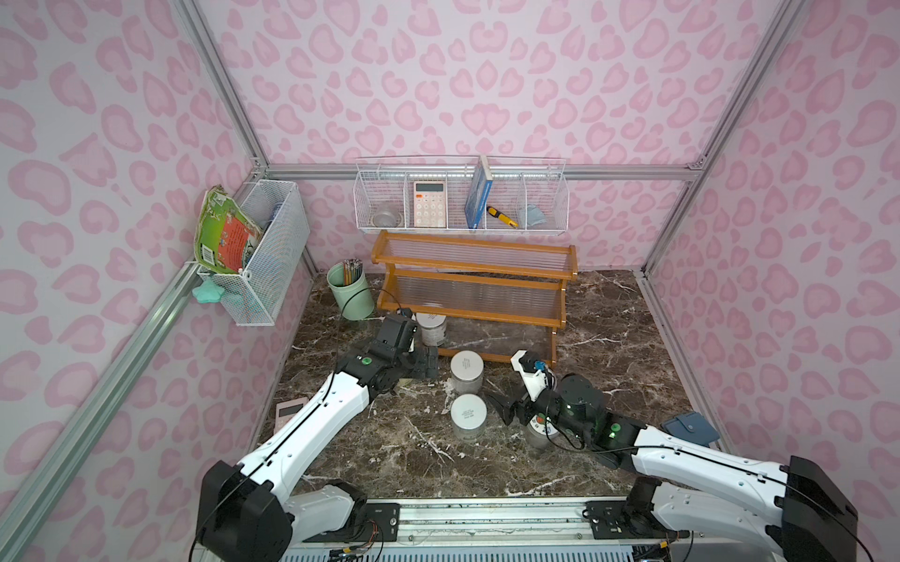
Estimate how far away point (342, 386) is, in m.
0.527
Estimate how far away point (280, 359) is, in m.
1.071
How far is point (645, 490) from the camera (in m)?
0.670
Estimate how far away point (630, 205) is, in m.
1.085
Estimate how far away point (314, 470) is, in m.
0.823
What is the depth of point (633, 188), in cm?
103.8
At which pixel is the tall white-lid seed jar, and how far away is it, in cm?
(467, 366), 88.1 cm
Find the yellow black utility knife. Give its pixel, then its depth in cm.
(491, 210), 100.0 cm
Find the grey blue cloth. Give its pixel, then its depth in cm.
(535, 216), 102.5 cm
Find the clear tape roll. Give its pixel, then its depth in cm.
(384, 218), 98.0 cm
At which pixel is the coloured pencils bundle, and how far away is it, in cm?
(352, 268), 100.9 cm
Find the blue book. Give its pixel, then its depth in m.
(479, 193), 0.887 m
